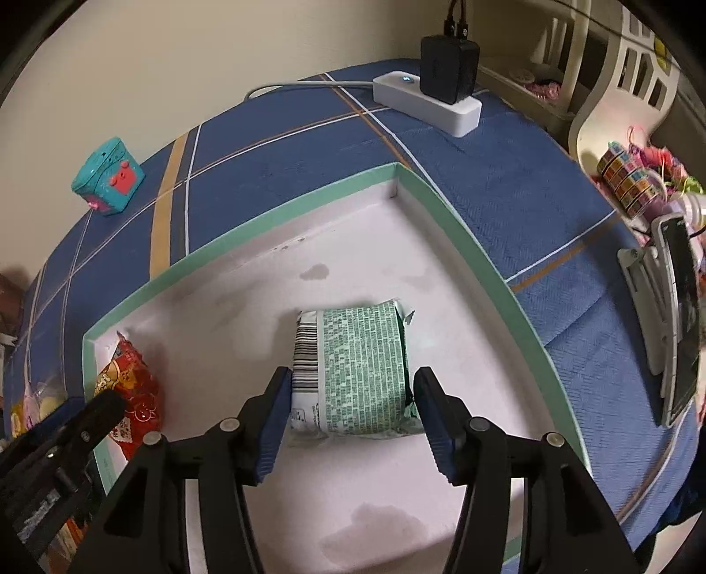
Prompt: Estimate the distance between the camera and the green pack @ [358, 375].
Response: That's 11.3 cm.

Prompt: How far into the scene is point [214, 390], counting from the camera?
Response: Somewhere near 14.6 cm.

Prompt: I'd like the distance from the camera to the white power strip @ [428, 99].
Response: Close to 19.5 cm.

